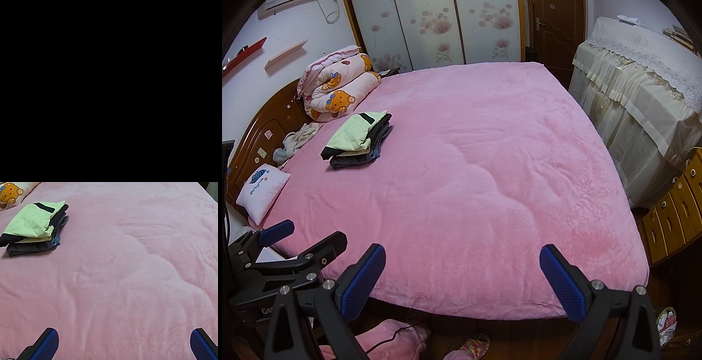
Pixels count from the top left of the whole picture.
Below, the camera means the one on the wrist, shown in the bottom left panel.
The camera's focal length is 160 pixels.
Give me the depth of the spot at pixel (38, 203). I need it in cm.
75.2cm

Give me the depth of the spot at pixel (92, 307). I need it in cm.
45.1cm

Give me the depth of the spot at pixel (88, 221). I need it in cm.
73.4cm

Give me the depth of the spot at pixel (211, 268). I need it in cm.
50.0cm

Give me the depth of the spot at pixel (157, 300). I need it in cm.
44.7cm

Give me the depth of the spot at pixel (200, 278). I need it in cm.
48.0cm

